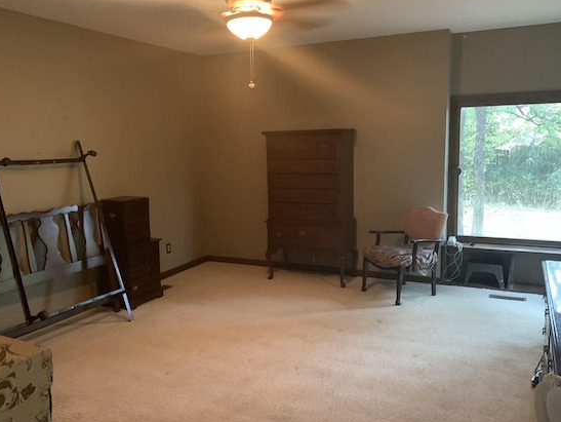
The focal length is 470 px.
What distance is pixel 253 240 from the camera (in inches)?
211

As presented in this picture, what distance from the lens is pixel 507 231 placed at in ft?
14.7

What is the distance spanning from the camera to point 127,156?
443cm

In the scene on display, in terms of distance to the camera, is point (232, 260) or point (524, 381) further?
point (232, 260)

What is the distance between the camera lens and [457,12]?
362 cm

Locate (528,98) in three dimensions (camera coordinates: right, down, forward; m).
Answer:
(2.23, -1.01, 4.21)

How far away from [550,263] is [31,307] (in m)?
3.65

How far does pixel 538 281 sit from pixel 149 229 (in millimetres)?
3590

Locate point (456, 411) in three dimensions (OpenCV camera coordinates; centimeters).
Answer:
(91, 103, 243)

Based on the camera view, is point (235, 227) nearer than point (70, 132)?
No

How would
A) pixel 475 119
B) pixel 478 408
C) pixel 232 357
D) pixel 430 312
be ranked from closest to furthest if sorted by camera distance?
pixel 478 408 → pixel 232 357 → pixel 430 312 → pixel 475 119

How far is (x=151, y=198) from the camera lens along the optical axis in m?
4.74

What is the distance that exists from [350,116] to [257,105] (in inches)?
41.5

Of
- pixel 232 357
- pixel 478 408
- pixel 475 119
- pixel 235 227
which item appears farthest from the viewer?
pixel 235 227

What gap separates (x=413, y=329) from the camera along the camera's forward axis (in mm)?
3476

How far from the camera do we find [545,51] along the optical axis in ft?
13.4

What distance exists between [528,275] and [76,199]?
4.09 meters

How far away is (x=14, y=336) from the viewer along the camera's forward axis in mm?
3070

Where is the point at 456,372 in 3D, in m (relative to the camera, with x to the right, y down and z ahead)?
(1.06, 0.96, 2.83)

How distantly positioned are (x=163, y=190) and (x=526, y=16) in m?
3.66

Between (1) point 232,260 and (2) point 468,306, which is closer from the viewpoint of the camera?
(2) point 468,306

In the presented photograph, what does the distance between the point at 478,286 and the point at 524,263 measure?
48 centimetres

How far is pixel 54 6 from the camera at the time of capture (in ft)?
10.9
